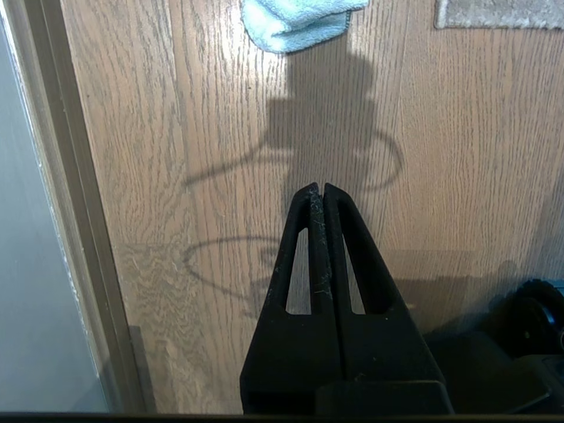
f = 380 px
is the cloth @ [297, 20] further away than 29 centimetres from cam
yep

is the point at [289, 92] further away than 100 centimetres from cam
nope

is the point at [224, 341] further away than 110 centimetres from cam
nope

is the point at [153, 331] further away than 30 centimetres from cam
yep

is the point at [23, 83] further away than 60 centimetres from cam
nope

is the point at [492, 321] further away than 30 centimetres from cam
yep

What distance is the point at [97, 356] from the camera at? (in centimeters) No need to be exact.
52 centimetres

What's the z-distance of the point at [479, 389] from the camera? (in centimeters) No need to be exact.
38 centimetres

